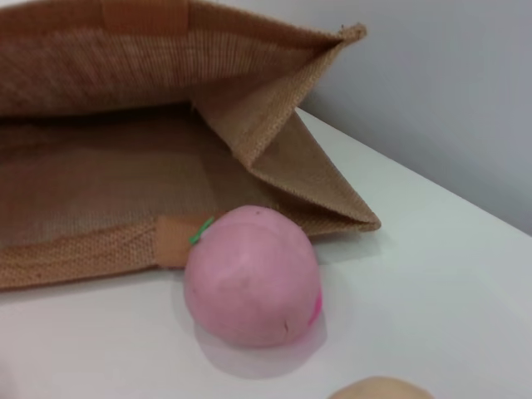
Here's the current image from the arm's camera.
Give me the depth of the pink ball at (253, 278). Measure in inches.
It's roughly 8 in from the lens.
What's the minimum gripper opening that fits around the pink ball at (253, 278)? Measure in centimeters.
It measures about 6 cm.
